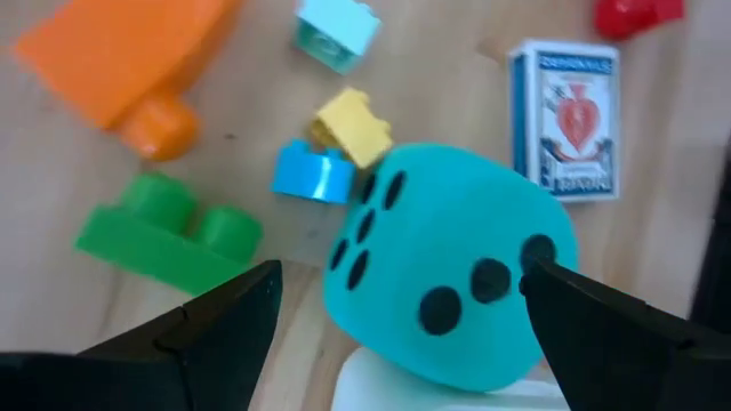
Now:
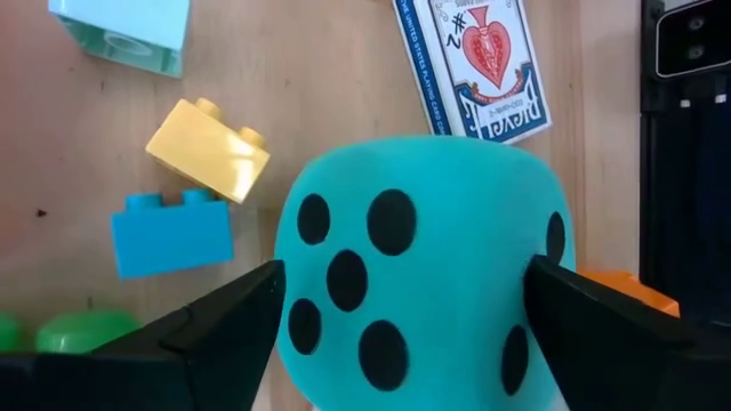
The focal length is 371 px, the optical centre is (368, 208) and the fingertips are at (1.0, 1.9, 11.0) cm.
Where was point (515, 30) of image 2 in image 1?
[605, 111]
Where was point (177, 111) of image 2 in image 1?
[345, 94]
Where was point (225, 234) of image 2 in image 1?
[345, 185]
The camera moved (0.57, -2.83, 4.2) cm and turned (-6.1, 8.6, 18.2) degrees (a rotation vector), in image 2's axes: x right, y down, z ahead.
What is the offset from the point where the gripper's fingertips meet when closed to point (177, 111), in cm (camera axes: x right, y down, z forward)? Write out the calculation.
Match in image 1: (345, 94)
Lens distortion: small
Without the rotation = (345, 94) rotated by (6.1, -8.6, -18.2) degrees = (243, 69)
Parallax in x = 243 - 177 = 66 px
Pixels from centre = 243 - 368 = -125 px
Depth = (focal length * move right - pixels from centre * move ahead) / parallax = (371 * 0.57 - (-125) * 4.2) / 66 = (211.47 - (-525)) / 66 = 736.47 / 66 = 11.2 cm
Right of the camera = (x - centre x) * depth / focal length = (177 - 368) * 11.2 / 371 = -5.8 cm
Down from the camera = (y - centre y) * depth / focal length = (111 - 208) * 11.2 / 371 = -2.9 cm
From the fingertips = (right, down, depth) - fingertips = (-5.8, -2.9, 11.2) - (1.0, 1.9, 11.0) = (-6.8, -4.8, 0.2) cm
Between the fingers? no
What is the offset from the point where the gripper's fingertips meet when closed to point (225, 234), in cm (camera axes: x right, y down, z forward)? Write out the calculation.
Match in image 1: (345, 185)
Lens distortion: small
Without the rotation = (345, 185) rotated by (6.1, -8.6, -18.2) degrees = (276, 162)
Parallax in y = 162 - 234 = -72 px
Pixels from centre = 162 - 208 = -46 px
Depth = (focal length * move down - pixels from centre * move ahead) / parallax = (371 * (-2.83) - (-46) * 4.2) / (-72) = (-1049.93 - (-193.2)) / (-72) = -856.73 / (-72) = 11.9 cm
Right of the camera = (x - centre x) * depth / focal length = (225 - 368) * 11.9 / 371 = -4.6 cm
Down from the camera = (y - centre y) * depth / focal length = (234 - 208) * 11.9 / 371 = 0.8 cm
From the fingertips = (right, down, depth) - fingertips = (-4.6, 0.8, 11.9) - (1.0, 1.9, 11.0) = (-5.6, -1.1, 0.9) cm
Between the fingers? no
